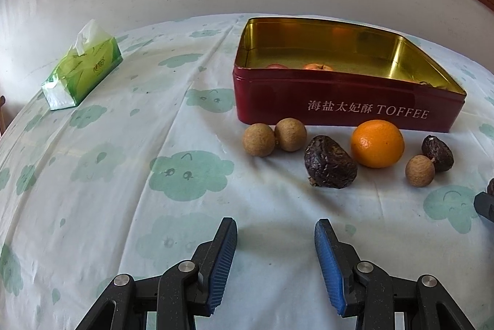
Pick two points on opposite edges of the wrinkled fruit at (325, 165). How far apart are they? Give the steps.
Physical size ≈ 3.5 cm
Edges: (307, 146), (346, 186)
Size in the image = √((346 - 307)² + (186 - 146)²) = 56 px
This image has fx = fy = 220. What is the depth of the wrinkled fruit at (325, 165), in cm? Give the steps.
Depth = focal length · physical size / size in the image = 220 · 3.5 / 56 = 13.8 cm
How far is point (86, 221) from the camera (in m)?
0.122
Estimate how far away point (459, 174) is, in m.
0.158
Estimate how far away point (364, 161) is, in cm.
15.1
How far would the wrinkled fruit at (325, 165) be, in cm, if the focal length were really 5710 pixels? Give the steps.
Depth = focal length · physical size / size in the image = 5710 · 3.5 / 56 = 356.9 cm
